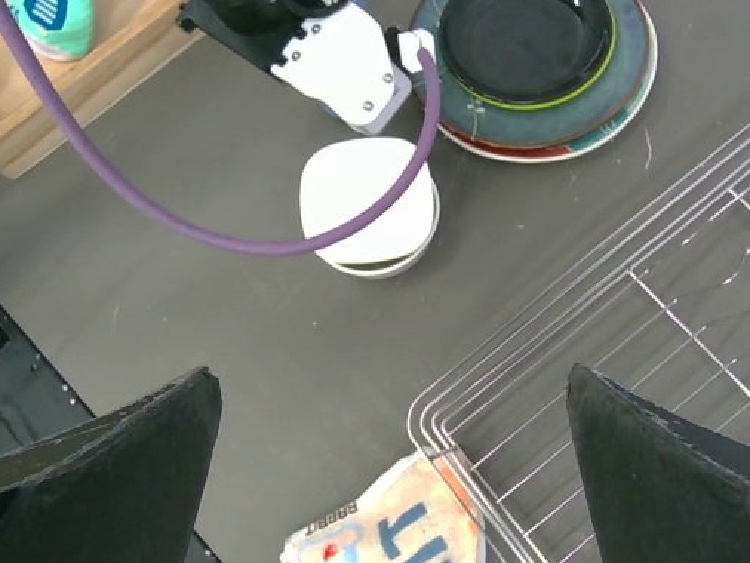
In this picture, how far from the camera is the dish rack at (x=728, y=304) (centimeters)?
About 46.4 centimeters

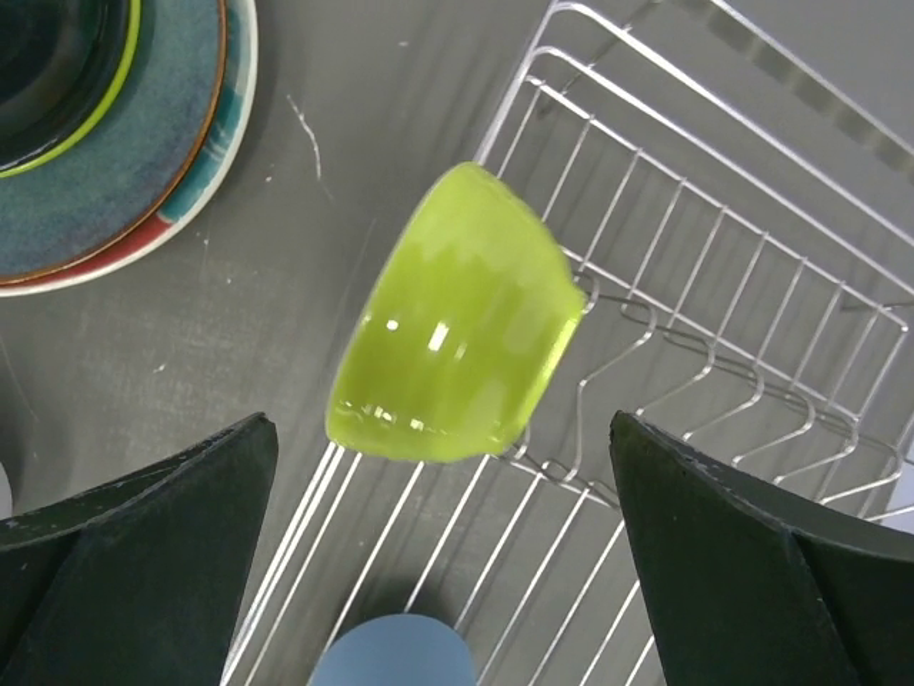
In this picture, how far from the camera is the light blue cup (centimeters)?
About 26.9 centimeters

